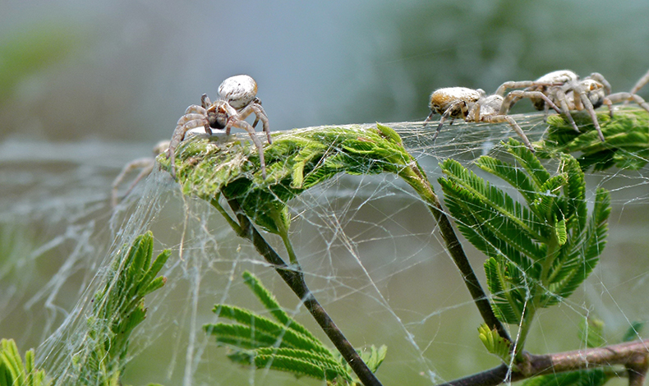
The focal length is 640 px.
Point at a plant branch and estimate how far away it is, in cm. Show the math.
Position in the image: (453, 248)
Opposite edges: (411, 166), (508, 340)
Apparent span = √((508 - 411)² + (340 - 166)²) = 199 px
Physical span ≈ 2.8 cm
Depth = focal length × physical span / apparent span = 640 × 2.8 / 199 = 9.0 cm
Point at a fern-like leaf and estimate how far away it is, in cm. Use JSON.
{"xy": [495, 343], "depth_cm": 8.7}
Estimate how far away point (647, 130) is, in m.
0.11
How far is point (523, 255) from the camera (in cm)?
9.4
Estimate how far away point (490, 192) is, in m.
0.09
